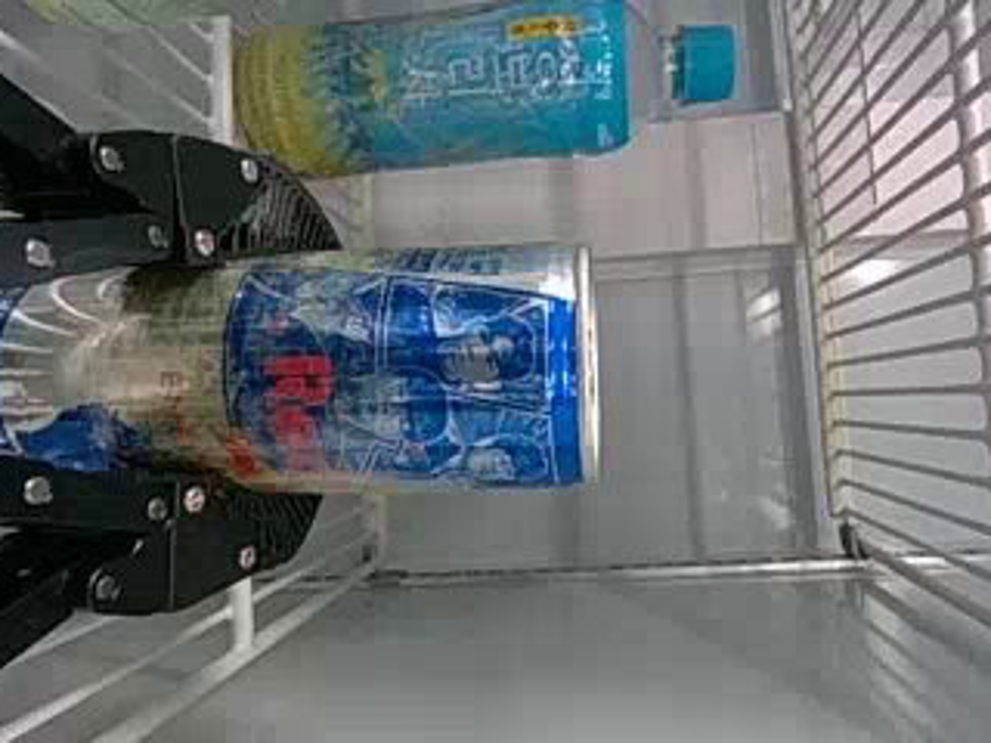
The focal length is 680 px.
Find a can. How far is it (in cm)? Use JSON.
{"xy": [370, 369], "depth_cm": 13.4}
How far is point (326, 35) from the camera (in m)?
0.274
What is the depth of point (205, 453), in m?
0.142
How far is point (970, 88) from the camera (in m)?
0.236
